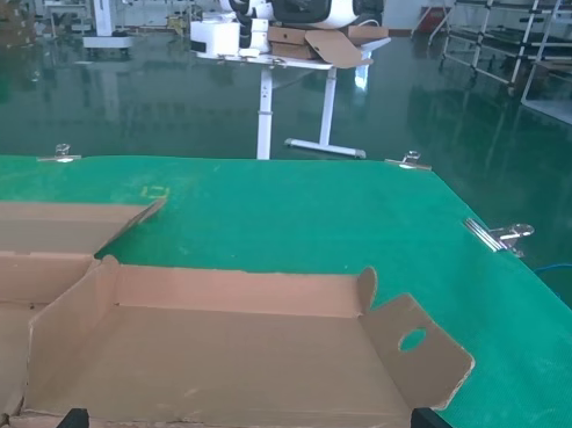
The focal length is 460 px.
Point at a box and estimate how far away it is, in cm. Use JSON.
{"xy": [219, 381], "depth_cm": 31.6}
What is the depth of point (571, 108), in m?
3.45
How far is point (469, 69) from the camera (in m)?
4.68
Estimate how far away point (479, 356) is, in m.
0.37
